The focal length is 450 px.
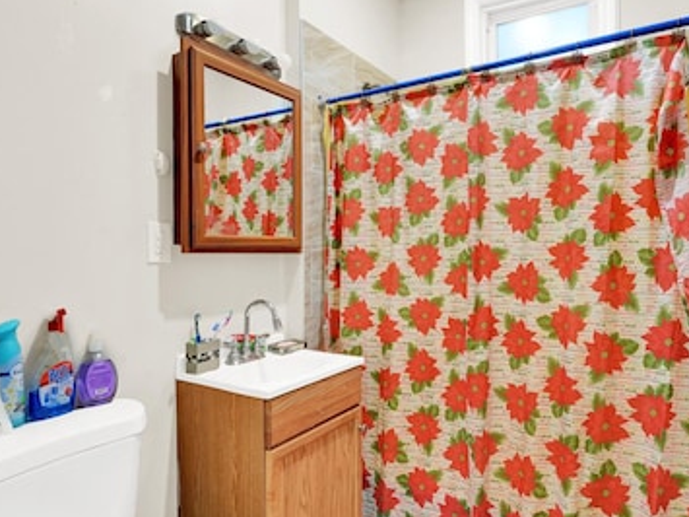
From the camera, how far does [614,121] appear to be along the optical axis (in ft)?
4.40

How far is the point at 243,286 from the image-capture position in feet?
5.55

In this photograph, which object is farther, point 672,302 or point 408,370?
point 408,370

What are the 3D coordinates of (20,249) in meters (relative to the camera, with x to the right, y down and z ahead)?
(-0.74, -0.02, 1.13)

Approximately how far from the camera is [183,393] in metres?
1.46

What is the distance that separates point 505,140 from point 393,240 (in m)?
0.56

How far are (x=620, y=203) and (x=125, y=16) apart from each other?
1.56 m

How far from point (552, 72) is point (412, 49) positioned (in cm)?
124

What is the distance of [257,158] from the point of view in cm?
169

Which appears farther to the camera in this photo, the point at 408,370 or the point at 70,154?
the point at 408,370

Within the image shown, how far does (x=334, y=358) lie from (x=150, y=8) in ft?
4.11

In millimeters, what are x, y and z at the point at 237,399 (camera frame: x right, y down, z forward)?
(-299, 411, 1353)

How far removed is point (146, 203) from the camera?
139cm

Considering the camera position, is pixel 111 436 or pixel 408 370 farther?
pixel 408 370

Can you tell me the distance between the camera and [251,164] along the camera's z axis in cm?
165

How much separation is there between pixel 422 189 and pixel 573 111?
23.2 inches

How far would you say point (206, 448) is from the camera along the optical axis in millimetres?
1405

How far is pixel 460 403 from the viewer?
64.5 inches

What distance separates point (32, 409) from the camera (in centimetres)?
111

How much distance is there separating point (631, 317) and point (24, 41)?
70.4 inches

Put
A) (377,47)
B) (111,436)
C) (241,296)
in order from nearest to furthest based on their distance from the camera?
(111,436)
(241,296)
(377,47)

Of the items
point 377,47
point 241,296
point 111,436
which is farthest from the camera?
point 377,47

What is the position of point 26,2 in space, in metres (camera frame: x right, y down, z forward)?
(-0.73, -0.59, 1.15)
